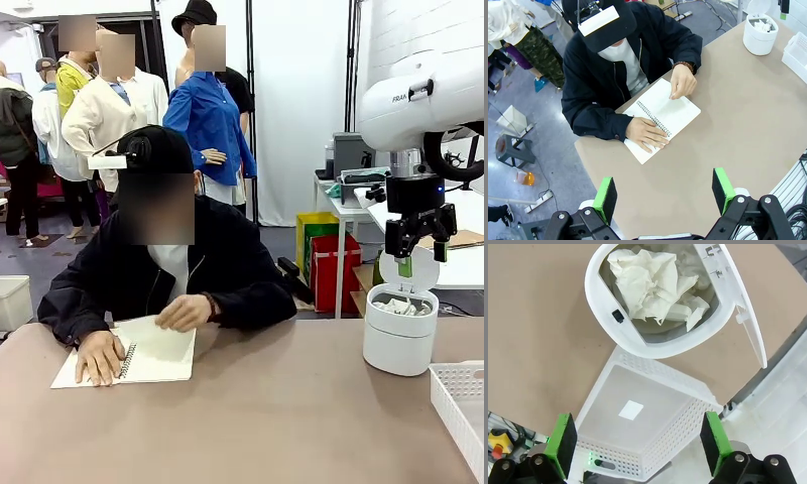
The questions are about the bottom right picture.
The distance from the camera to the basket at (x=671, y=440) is 47 centimetres.
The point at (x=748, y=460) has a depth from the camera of 9 centimetres.
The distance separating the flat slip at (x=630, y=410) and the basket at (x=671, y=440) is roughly 11 centimetres.
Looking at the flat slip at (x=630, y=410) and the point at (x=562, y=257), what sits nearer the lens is the point at (x=562, y=257).
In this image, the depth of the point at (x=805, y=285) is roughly 33 centimetres.
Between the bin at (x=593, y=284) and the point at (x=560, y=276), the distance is 15 centimetres.
